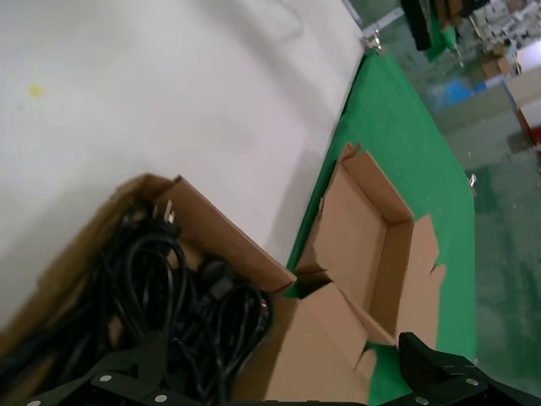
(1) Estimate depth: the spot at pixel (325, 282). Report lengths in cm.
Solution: About 41.9 cm.
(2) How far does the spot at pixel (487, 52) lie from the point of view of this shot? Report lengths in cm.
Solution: About 532.0 cm.
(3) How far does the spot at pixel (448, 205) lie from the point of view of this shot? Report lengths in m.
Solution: About 0.917 m.
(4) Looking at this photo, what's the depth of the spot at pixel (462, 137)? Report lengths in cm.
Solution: About 417.6 cm.
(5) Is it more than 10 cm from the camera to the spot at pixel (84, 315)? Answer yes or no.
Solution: Yes.
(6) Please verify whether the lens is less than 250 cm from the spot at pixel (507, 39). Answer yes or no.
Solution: No.
